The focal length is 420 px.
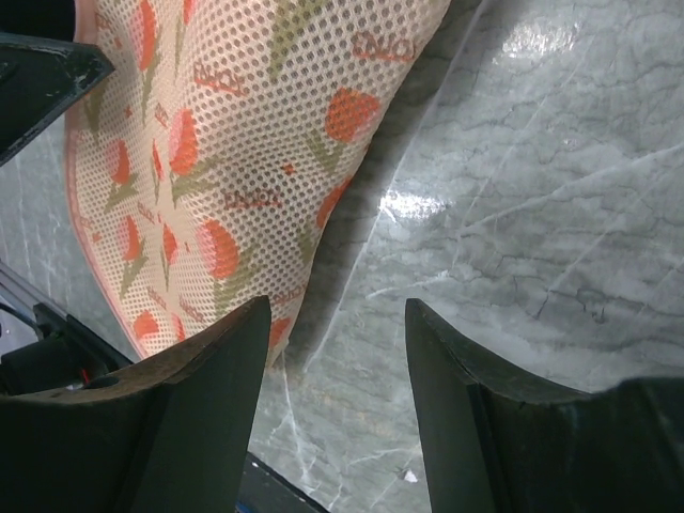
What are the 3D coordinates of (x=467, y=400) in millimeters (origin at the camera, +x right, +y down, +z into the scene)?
(19, 23, 67)

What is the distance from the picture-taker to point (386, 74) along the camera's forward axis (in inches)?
5.06

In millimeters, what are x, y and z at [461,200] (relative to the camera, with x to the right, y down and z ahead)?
(43, -21, 162)

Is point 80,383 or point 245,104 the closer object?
point 245,104

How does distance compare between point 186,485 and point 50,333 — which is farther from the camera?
point 50,333

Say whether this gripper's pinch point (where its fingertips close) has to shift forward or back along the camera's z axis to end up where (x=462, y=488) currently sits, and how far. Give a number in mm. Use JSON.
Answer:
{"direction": "back", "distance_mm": 76}

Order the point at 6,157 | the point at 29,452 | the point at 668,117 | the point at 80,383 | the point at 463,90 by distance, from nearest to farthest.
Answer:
the point at 29,452 → the point at 668,117 → the point at 463,90 → the point at 6,157 → the point at 80,383

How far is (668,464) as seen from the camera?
30mm

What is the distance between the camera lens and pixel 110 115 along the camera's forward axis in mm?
221

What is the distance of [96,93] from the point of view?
218 millimetres

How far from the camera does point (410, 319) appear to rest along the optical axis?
0.134 m

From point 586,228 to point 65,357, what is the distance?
534mm

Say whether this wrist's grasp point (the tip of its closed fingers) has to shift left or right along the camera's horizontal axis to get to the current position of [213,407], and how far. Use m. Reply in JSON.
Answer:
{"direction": "left", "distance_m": 0.024}

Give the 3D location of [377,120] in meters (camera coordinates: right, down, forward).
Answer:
(0.009, -0.046, 0.145)

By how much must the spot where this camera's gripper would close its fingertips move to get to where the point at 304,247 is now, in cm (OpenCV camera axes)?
(-1.5, -2.1, 3.2)

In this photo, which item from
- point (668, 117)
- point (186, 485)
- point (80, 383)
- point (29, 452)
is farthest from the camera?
point (80, 383)

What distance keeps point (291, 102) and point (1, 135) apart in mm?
151

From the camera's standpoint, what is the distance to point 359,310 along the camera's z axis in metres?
0.210

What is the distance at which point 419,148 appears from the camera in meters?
0.166

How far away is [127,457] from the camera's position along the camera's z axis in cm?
5.8

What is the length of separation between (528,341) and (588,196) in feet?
0.195

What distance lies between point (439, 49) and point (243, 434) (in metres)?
0.142

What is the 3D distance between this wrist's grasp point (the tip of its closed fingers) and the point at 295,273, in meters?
0.043

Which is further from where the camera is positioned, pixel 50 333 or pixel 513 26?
pixel 50 333

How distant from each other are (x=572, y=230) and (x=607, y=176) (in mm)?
20

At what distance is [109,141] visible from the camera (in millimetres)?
230

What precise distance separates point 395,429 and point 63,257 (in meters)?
0.416
